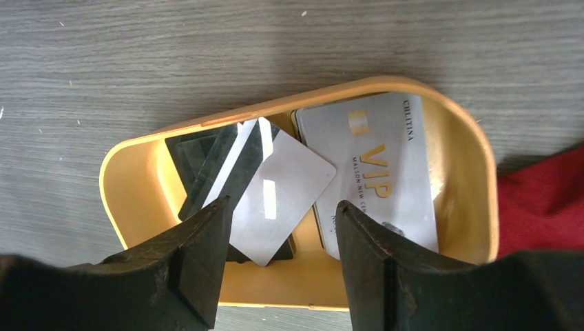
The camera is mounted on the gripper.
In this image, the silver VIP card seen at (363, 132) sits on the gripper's right.
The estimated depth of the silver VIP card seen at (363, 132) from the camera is 13.8 cm.
